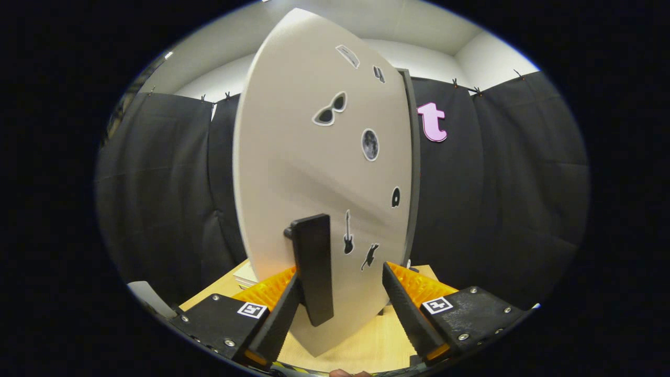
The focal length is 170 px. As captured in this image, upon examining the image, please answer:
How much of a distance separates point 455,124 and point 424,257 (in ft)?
3.006

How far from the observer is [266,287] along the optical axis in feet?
0.325

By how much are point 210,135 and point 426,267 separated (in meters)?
1.684

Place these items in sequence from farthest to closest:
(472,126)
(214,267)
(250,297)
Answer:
(214,267)
(472,126)
(250,297)

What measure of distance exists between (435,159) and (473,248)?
2.302ft

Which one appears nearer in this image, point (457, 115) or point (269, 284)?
point (269, 284)

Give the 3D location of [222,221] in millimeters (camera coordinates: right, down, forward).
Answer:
(-773, 195, 931)

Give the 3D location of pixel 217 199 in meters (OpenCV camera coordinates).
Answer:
(-0.803, 0.032, 0.919)

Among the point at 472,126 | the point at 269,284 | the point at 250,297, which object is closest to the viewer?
the point at 250,297

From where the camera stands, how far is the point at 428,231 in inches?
33.53

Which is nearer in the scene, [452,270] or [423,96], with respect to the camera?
[423,96]

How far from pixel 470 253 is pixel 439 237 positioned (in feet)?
1.013

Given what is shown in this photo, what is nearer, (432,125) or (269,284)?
(269,284)

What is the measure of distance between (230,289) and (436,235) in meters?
1.123

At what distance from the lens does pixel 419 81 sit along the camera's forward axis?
2.396ft

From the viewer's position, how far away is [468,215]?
79.6 centimetres

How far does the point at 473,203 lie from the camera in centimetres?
78.1

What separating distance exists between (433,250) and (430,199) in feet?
1.153

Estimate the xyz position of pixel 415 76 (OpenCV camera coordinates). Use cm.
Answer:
(46.6, -84.0, 72.7)

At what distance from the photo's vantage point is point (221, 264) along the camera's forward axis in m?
0.864

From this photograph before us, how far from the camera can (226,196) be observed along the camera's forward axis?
36.29 inches

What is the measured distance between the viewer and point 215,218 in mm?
915

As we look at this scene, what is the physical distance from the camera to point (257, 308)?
0.067 metres
